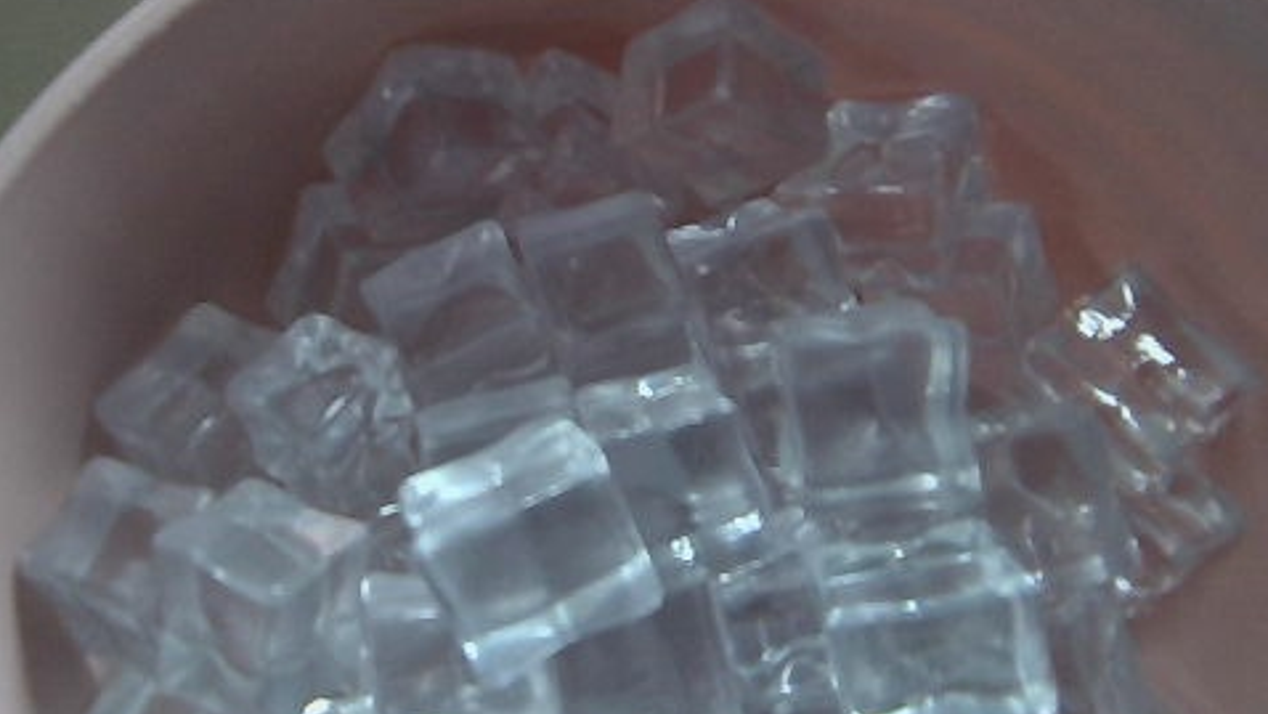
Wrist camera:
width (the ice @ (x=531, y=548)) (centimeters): 2.4
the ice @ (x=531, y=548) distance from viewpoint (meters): 0.144
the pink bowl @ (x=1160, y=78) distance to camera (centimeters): 15.2
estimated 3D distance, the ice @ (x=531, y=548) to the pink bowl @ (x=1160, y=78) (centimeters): 9.7
